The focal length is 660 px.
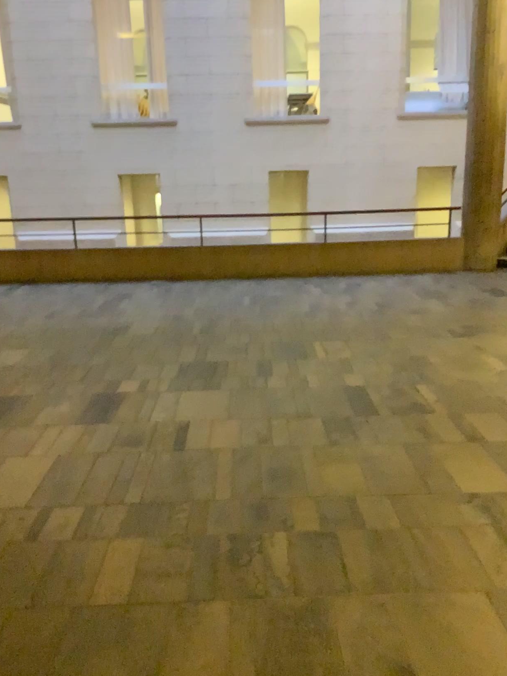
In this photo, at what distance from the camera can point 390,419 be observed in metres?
4.05

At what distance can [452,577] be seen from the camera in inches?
98.3

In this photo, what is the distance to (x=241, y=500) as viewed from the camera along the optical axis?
10.3 feet

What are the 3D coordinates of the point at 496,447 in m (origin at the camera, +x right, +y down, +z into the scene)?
(1.34, 0.61, 3.63)

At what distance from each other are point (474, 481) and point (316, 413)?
3.89 feet

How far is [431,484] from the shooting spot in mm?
3231

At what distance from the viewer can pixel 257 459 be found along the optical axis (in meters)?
3.58

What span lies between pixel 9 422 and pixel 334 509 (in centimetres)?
220

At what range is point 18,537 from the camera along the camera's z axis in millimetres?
2856

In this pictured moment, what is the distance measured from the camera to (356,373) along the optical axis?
4837 millimetres

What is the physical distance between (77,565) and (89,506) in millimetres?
497

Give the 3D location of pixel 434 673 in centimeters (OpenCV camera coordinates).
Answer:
(56, 104, 202)

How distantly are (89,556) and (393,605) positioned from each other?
1221 mm

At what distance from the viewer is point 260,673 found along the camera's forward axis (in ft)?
6.73

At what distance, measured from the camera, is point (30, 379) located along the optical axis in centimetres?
483

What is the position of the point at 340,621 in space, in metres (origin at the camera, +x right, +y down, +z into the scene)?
(0.30, 0.98, 2.28)

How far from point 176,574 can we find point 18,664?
25.6 inches
